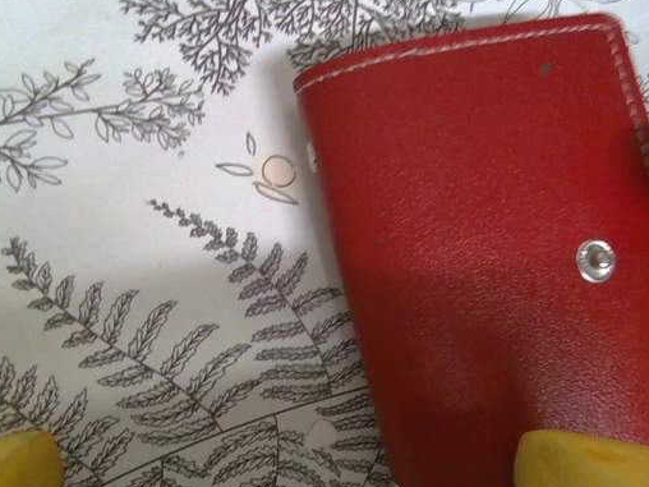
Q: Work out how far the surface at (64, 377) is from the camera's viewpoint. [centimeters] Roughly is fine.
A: ~9 centimeters
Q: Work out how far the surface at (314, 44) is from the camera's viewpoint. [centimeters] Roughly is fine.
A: ~12 centimeters
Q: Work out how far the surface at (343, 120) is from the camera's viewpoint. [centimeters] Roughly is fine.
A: ~10 centimeters
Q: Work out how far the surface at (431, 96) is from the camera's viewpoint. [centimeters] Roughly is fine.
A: ~10 centimeters
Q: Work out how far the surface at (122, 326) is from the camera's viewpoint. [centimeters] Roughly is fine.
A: ~10 centimeters
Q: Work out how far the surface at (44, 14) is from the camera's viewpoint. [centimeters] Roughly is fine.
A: ~10 centimeters
